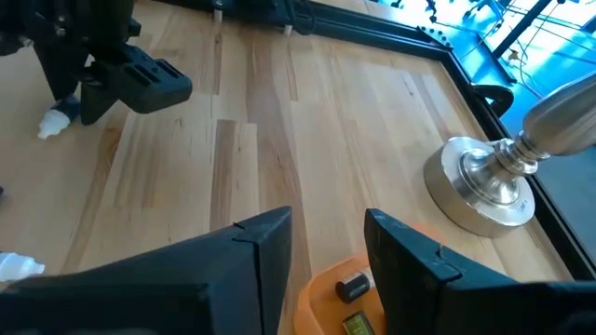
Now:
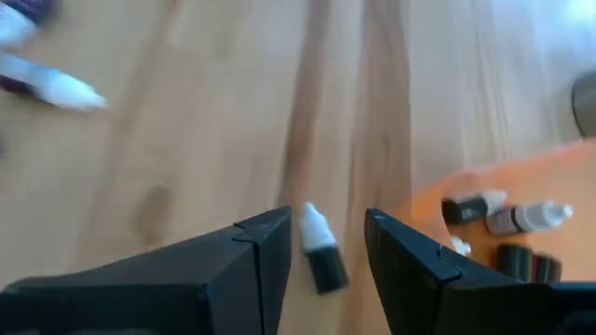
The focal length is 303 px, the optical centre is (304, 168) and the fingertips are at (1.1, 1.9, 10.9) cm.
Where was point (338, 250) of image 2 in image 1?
out of view
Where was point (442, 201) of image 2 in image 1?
[335, 284]
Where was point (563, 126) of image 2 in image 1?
[422, 199]
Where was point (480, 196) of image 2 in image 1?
[362, 274]
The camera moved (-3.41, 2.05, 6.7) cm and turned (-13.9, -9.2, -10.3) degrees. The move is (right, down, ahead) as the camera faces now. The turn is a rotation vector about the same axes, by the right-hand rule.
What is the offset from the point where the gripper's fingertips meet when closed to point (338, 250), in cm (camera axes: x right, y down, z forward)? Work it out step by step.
Same point in image 1: out of view, so can't triangulate
Estimated depth ≈ 17.0 cm
Right of the camera = (x − centre x) × depth ÷ focal length = (338 − 304) × 17.0 ÷ 303 = 1.9 cm
Down from the camera = (y − centre y) × depth ÷ focal length = (250 − 168) × 17.0 ÷ 303 = 4.6 cm
Offset = (right, down, depth) − fingertips = (1.9, 4.6, 17.0) − (1.1, 1.9, 10.9) = (0.8, 2.7, 6.1) cm
Would the fingertips close on that exact spot? no
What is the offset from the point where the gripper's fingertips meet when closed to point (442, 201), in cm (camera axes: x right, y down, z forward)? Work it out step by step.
Same point in image 1: (335, 284)
Lens distortion: small
Without the rotation = (335, 284) rotated by (13.9, 9.2, 10.3) degrees = (368, 215)
Disparity in x = 368 − 442 = -74 px
Pixels from centre = 368 − 304 = 64 px
Depth = (focal length × move right − pixels from centre × move ahead) ÷ disparity = (303 × (-3.41) − 64 × 6.7) ÷ (-74) = (-1033.23 − 428.8) ÷ (-74) = -1462.03 ÷ (-74) = 19.8 cm
Right of the camera = (x − centre x) × depth ÷ focal length = (442 − 304) × 19.8 ÷ 303 = 9.0 cm
Down from the camera = (y − centre y) × depth ÷ focal length = (201 − 168) × 19.8 ÷ 303 = 2.2 cm
Offset = (right, down, depth) − fingertips = (9.0, 2.2, 19.8) − (1.1, 1.9, 10.9) = (7.9, 0.3, 8.9) cm
Would the fingertips close on that exact spot? no
